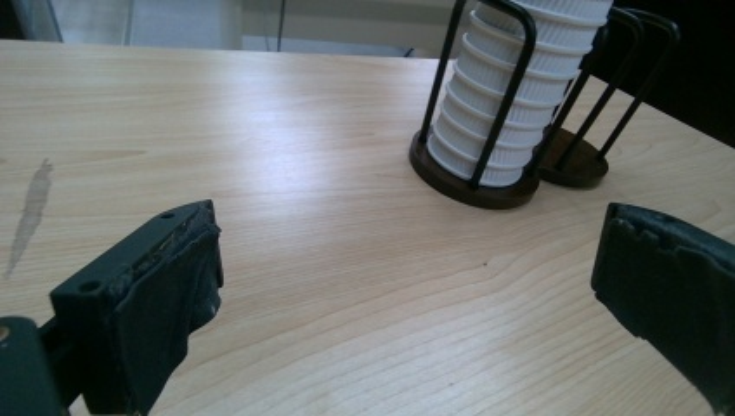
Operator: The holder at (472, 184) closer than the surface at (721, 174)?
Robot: Yes
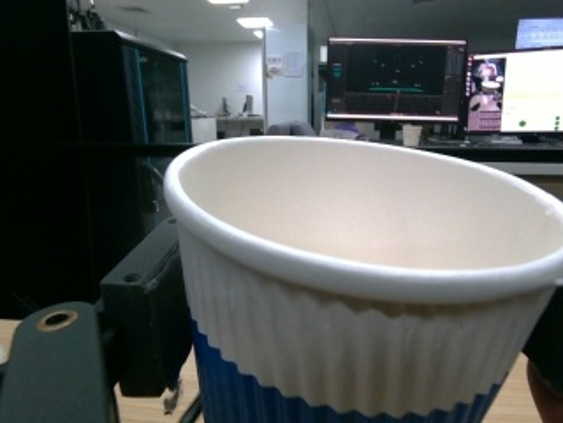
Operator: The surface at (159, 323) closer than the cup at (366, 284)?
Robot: No
